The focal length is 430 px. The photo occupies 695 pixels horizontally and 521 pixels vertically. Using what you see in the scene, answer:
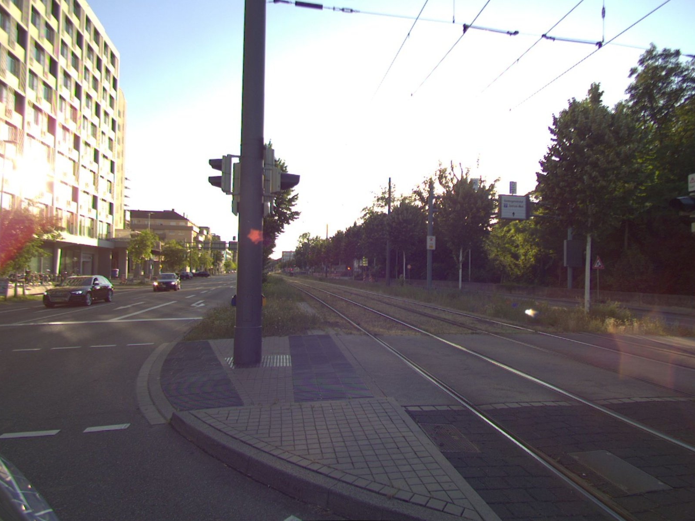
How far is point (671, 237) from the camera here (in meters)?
29.3

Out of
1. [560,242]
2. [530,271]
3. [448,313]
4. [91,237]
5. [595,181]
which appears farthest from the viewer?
[91,237]

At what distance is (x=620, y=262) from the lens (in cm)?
2906

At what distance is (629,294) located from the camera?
2589cm

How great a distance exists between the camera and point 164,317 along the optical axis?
1521cm

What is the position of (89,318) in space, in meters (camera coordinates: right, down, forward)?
(-8.78, 1.93, 14.86)

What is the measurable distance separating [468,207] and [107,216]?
51371 millimetres

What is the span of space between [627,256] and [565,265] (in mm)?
3985

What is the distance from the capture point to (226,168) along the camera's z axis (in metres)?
6.79

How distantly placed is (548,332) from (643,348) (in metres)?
2.54

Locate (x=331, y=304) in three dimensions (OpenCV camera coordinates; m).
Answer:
(-0.73, 2.00, 20.31)

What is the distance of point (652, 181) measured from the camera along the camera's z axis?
13.2 metres

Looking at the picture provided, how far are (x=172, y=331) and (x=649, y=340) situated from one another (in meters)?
11.2

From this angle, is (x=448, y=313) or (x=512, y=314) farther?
(x=448, y=313)

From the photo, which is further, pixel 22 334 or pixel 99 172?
pixel 99 172

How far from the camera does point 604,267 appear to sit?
2766 centimetres

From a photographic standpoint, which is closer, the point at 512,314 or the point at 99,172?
the point at 512,314

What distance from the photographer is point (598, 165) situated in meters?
13.7

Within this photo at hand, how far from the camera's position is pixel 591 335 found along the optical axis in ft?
34.6

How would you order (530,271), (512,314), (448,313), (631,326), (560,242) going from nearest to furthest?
1. (631,326)
2. (512,314)
3. (448,313)
4. (560,242)
5. (530,271)

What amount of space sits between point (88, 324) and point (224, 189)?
30.1 feet

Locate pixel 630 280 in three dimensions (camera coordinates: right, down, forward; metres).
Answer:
(17.72, 1.22, 26.93)

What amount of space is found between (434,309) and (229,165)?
1300 centimetres
